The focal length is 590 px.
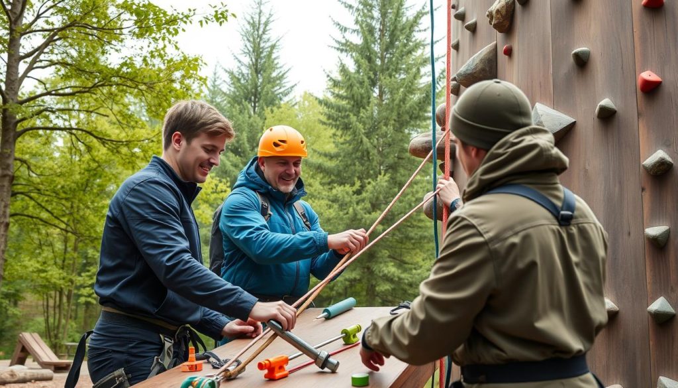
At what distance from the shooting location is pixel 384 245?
23.8m

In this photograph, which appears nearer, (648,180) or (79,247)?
(648,180)

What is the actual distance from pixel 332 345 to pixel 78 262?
23967mm

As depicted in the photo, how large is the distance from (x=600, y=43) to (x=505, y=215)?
65.8 inches

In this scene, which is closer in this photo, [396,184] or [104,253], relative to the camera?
[104,253]

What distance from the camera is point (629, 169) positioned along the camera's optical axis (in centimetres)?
280

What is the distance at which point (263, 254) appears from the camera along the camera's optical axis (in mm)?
3570

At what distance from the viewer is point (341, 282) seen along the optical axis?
76.0ft

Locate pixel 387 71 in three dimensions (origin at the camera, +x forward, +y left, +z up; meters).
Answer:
(25.95, -2.10, 5.33)

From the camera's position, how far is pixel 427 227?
24.0 meters

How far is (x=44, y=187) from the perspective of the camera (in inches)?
521

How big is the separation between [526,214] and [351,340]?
1.61m

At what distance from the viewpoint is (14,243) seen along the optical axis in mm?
16938

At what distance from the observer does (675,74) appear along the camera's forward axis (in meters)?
2.64

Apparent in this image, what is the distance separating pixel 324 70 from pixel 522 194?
25902mm

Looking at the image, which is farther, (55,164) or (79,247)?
(79,247)

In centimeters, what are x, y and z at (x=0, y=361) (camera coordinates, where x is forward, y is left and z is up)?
(1662, 947, -467)

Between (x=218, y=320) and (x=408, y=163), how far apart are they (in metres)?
21.5

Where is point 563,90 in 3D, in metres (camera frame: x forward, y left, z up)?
(3.18, -1.20, 0.55)

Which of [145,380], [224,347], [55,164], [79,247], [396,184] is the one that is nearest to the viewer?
[145,380]

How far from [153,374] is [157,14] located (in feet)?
31.8

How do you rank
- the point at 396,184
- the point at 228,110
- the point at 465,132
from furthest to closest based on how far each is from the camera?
the point at 228,110 > the point at 396,184 > the point at 465,132

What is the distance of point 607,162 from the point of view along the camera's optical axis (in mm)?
2896
